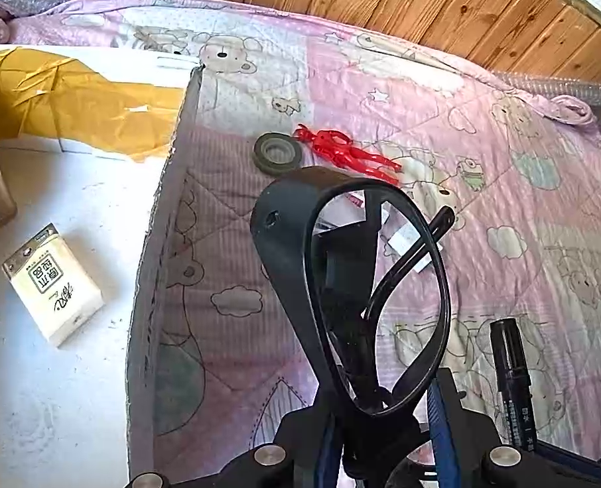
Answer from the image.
Question: The surface at (215,420) from the surface at (412,121), distance?
Answer: The surface at (412,121) lies at a distance from the surface at (215,420) of about 40.4 centimetres.

Question: The surface at (579,58) from the surface at (169,34), distance?
Answer: The surface at (169,34) lies at a distance from the surface at (579,58) of about 65.8 centimetres.

Question: The surface at (246,345) from the surface at (125,225), distance?
Answer: The surface at (125,225) lies at a distance from the surface at (246,345) of about 13.8 centimetres.

Question: How far does the camera sit from the surface at (412,121)?
Answer: The camera sees the surface at (412,121) at a depth of 48.1 centimetres.

